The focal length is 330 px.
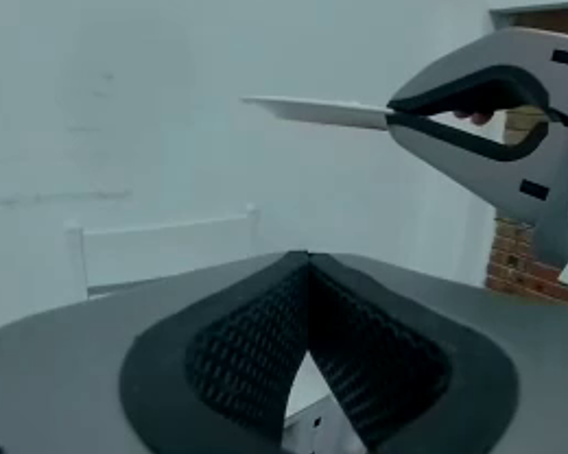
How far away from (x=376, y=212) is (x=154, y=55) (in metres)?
0.749

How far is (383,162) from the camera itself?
0.925 meters

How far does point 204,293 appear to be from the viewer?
0.093 m

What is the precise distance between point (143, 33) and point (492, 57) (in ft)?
1.735

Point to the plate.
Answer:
[311, 112]

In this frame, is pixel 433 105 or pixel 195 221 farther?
pixel 195 221

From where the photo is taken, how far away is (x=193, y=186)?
24.58 inches

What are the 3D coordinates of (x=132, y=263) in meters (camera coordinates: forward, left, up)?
(0.597, 0.268, -0.076)

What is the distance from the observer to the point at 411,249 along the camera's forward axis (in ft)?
3.868

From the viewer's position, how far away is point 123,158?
53.2 centimetres

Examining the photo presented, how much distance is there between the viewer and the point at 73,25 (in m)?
0.395

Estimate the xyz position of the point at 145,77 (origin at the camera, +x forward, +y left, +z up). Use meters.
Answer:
(0.492, 0.240, 0.235)

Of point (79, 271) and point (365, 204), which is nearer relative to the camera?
point (79, 271)

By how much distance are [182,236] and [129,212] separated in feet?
0.346

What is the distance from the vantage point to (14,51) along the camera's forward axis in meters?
0.368

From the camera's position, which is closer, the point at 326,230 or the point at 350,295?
the point at 350,295

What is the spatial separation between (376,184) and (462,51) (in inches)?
32.27

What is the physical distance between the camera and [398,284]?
96 mm
